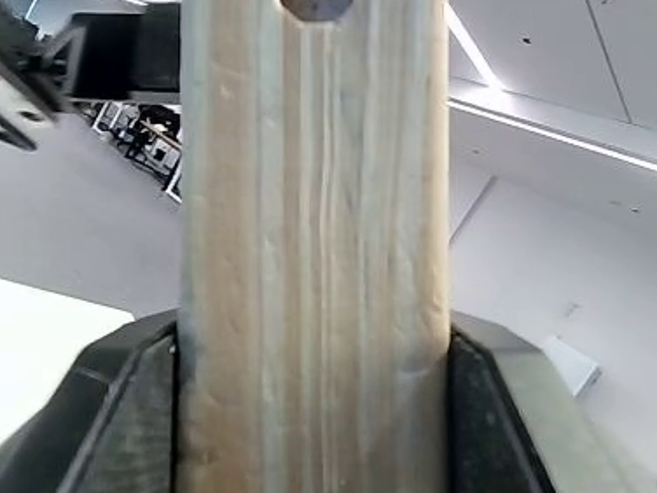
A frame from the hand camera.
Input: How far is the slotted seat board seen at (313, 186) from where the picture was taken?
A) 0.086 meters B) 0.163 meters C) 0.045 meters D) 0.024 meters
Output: A
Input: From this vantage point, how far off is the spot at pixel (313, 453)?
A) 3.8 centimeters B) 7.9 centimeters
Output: B
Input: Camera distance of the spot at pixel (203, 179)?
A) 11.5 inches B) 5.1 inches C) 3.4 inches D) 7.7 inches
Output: C
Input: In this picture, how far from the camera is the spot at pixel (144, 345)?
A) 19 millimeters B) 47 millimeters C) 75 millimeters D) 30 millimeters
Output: C
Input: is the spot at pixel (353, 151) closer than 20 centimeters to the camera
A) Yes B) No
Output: A
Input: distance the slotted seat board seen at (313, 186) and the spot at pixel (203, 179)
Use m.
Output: 0.018 meters
